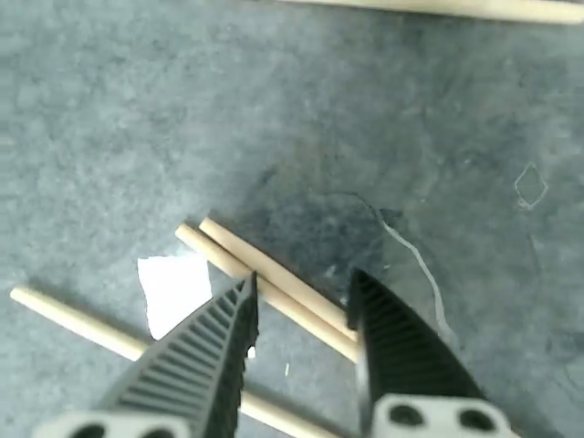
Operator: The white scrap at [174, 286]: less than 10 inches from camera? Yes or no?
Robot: yes
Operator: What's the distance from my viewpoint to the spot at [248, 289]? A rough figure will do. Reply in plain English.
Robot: The spot at [248, 289] lies at roughly 4 inches from the camera.
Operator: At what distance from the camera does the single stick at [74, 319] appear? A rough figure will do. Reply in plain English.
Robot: The distance between the lens and the single stick at [74, 319] is 5 inches.
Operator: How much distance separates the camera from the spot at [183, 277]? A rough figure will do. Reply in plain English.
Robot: In this image, the depth of the spot at [183, 277] is roughly 5 inches.
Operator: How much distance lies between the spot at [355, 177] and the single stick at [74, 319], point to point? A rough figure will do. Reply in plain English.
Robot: The distance of the spot at [355, 177] from the single stick at [74, 319] is about 4 inches.
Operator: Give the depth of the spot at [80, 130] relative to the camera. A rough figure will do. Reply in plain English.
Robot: From the look of it, the spot at [80, 130] is 5 inches from the camera.
